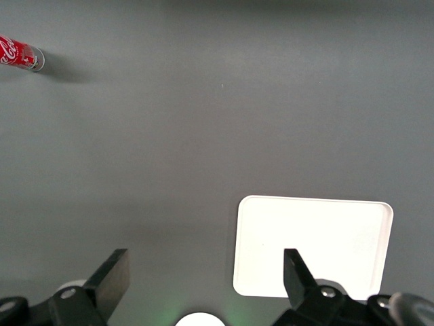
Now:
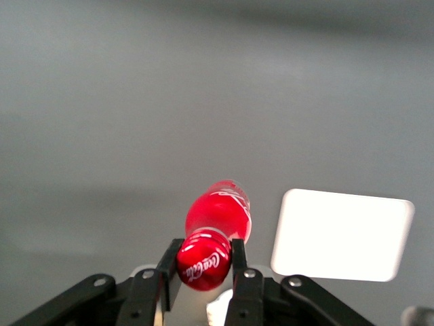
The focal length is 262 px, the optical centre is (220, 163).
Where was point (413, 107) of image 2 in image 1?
[381, 92]
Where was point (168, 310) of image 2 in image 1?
on the gripper
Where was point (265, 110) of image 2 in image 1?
[203, 107]
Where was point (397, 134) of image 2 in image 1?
[366, 125]
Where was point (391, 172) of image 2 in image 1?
[364, 169]
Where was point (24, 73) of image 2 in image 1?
out of view
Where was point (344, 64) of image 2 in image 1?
[291, 47]
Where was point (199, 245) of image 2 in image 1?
moved
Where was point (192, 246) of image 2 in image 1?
moved
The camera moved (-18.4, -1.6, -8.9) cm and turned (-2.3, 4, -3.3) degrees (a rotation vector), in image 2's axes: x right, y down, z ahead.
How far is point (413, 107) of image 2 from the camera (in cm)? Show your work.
In image 1: (381, 92)
Lens distortion: small
Without the rotation = (381, 92) rotated by (2.3, -4, 3.3) degrees = (362, 92)
Shift in x = 362 - 413 = -51 px
Pixels from centre = 362 - 220 = 142 px
Depth = (focal length × move right - pixels from centre × move ahead) / shift = (262 × (-18.4) - 142 × (-8.9)) / (-51) = (-4820.8 - (-1263.8)) / (-51) = -3557 / (-51) = 69.7 cm
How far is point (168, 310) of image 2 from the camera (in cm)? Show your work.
In image 1: it moves with the camera, so can't triangulate
Depth by eye ≈ 11.9 cm
